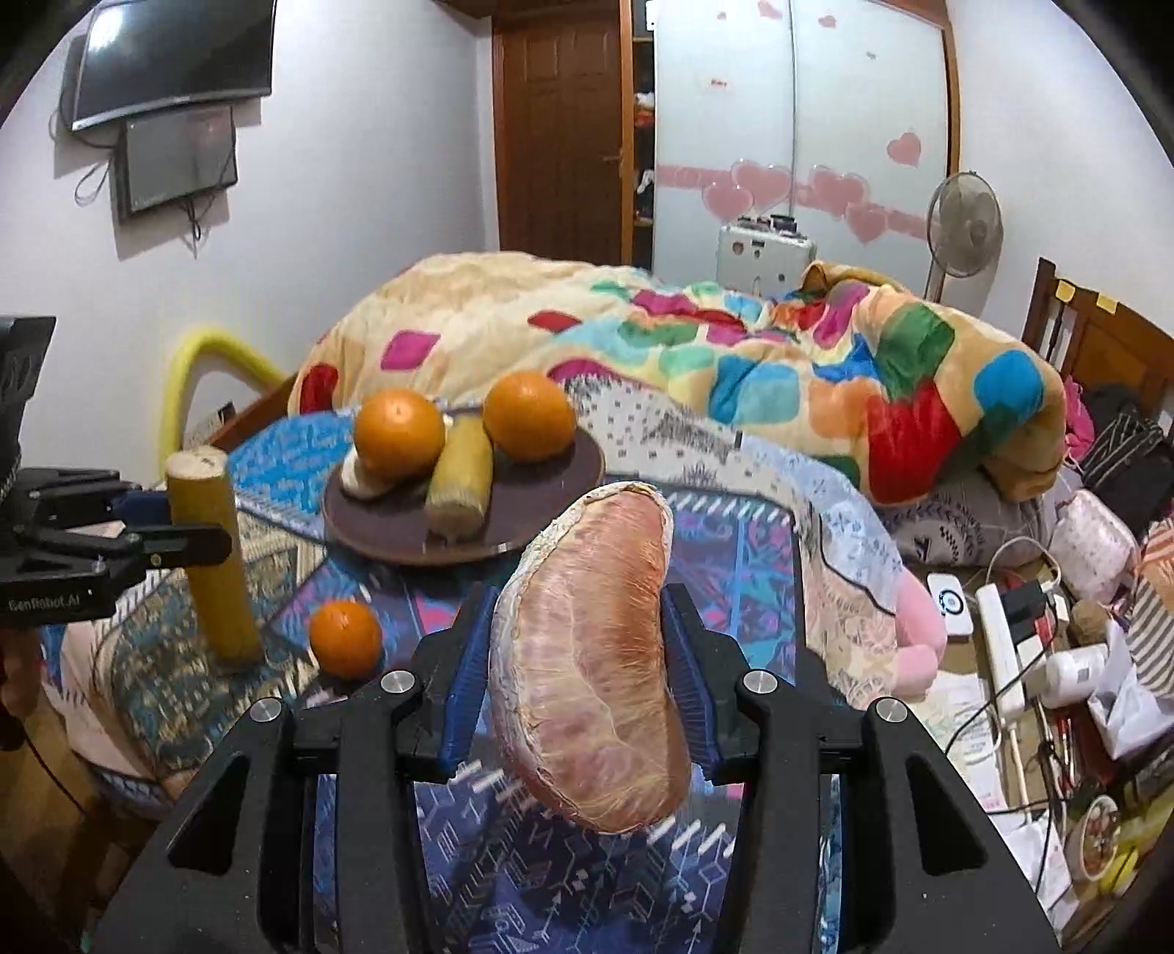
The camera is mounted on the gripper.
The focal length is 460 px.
Hooking the brown plate at (389, 528) and towing it rightward across the picture would take it which way, toward the centre or away from the centre?
Options: away from the centre | toward the centre
-> toward the centre
Which vertical edge of the picture, right or left, is furthest from the brown plate at (389, 528)?
Options: right | left
-> right
